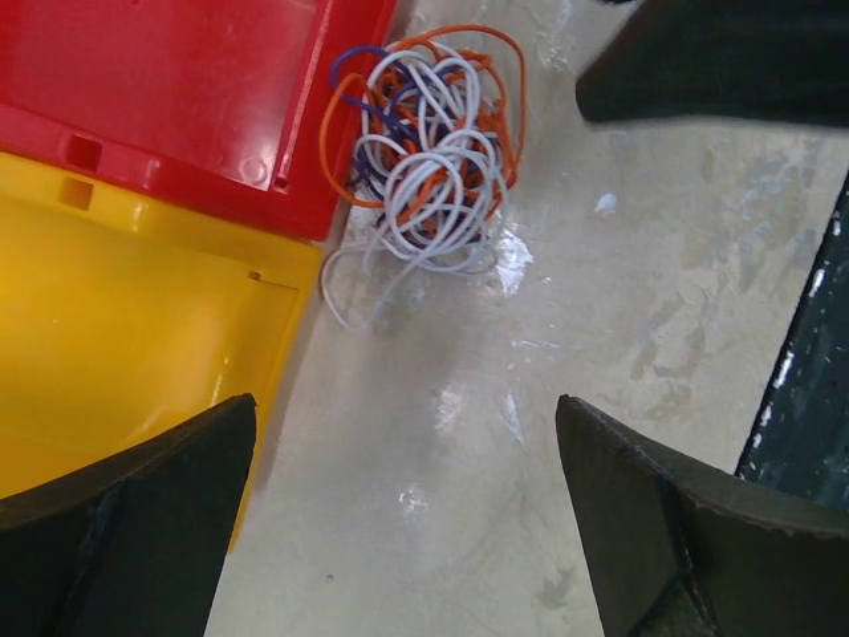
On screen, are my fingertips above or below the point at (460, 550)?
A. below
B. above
B
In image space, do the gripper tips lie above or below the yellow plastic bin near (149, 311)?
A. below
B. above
A
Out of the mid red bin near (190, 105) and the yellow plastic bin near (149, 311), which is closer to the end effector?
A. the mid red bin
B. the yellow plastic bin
B
